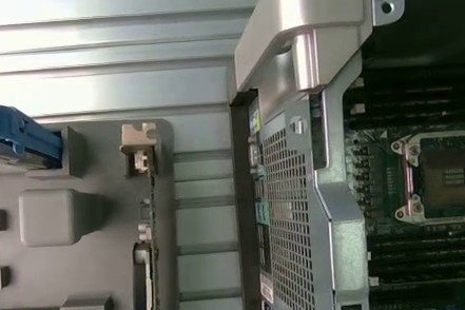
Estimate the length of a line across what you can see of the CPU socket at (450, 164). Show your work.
True size ~ 7.5 cm
Edges: (449, 132), (454, 222)
Apparent size = sqrt((454 - 449)**2 + (222 - 132)**2) = 90 px
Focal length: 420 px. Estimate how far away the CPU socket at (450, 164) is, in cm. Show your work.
Distance from the camera = focal length * true size / apparent size = 420 * 7.5 / 90 = 35.0 cm
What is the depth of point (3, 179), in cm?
34.4
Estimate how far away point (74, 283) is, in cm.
34.9
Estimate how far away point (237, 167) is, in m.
0.34
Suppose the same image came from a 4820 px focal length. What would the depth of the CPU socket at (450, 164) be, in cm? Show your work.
Distance from the camera = focal length * true size / apparent size = 4820 * 7.5 / 90 = 401.7 cm
